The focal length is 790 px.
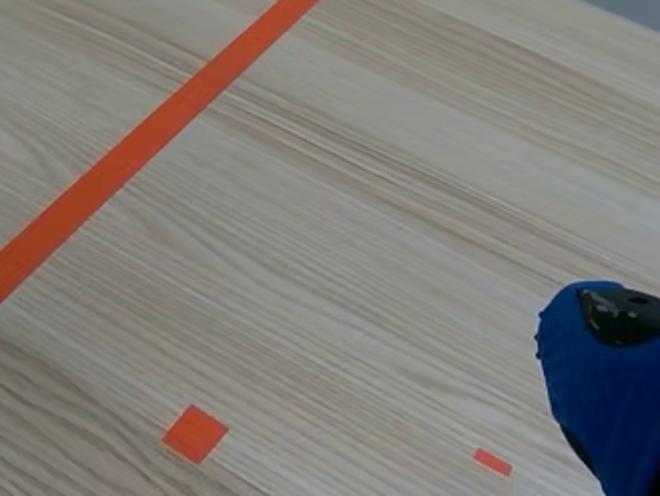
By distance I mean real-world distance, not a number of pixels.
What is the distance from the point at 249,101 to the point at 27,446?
0.713ft

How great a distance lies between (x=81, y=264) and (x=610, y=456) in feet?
0.956

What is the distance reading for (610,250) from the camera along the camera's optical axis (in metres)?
0.397

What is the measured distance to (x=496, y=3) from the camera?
51.2 cm

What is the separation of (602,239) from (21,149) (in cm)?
29.3

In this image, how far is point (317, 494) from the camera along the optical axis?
11.76 inches

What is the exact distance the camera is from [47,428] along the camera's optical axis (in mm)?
298

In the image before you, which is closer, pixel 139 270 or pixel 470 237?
pixel 139 270

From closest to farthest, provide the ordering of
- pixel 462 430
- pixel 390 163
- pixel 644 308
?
pixel 644 308, pixel 462 430, pixel 390 163

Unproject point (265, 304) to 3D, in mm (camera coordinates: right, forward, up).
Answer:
(-29, 349, -25)

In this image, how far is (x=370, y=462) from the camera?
12.21 inches

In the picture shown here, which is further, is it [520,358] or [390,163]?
[390,163]

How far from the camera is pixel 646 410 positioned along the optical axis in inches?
3.51

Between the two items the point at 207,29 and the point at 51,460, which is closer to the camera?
the point at 51,460

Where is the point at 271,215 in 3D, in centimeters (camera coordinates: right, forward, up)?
(-2.8, 38.0, 1.5)

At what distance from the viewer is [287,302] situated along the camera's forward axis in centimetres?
35.1

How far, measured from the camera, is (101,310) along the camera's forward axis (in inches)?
13.16

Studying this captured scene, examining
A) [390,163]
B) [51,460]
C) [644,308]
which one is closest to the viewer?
[644,308]

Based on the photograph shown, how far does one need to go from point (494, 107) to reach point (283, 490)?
25.5 centimetres

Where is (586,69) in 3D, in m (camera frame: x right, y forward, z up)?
(0.154, 0.483, 0.107)

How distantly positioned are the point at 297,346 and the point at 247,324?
0.024 meters

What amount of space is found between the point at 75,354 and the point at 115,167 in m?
0.106

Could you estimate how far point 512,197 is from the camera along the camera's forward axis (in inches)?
16.14
